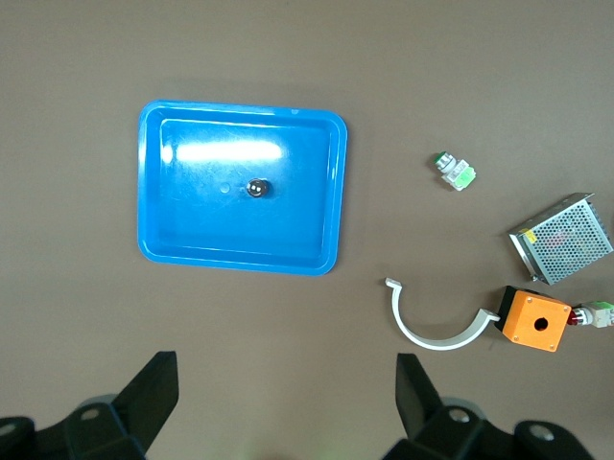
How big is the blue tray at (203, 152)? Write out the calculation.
Physical size: about 33.2 cm
Edges: (138, 181), (341, 194)
Size in the image = sqrt((341 - 138)^2 + (194 - 181)^2) = 203 px
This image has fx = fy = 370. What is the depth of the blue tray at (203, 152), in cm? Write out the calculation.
Depth = focal length * physical size / size in the image = 370 * 33.2 / 203 = 60.5 cm
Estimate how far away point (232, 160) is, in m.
0.62
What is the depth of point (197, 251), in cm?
63.6
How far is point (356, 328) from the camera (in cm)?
65.2
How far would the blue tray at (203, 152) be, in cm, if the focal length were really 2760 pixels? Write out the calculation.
Depth = focal length * physical size / size in the image = 2760 * 33.2 / 203 = 451.4 cm
